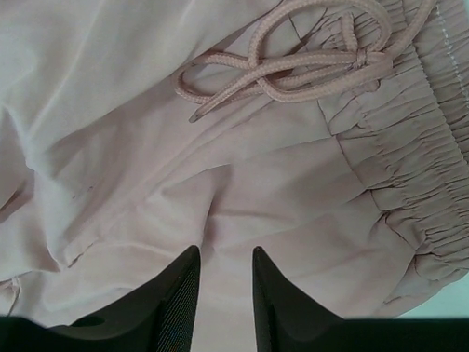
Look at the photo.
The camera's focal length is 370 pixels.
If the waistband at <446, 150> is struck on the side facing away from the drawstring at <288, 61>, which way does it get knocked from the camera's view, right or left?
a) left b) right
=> a) left
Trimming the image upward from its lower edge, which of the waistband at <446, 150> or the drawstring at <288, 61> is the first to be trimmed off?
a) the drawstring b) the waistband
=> b) the waistband
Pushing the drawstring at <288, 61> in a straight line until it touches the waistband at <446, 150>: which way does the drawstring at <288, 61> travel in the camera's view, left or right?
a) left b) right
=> b) right
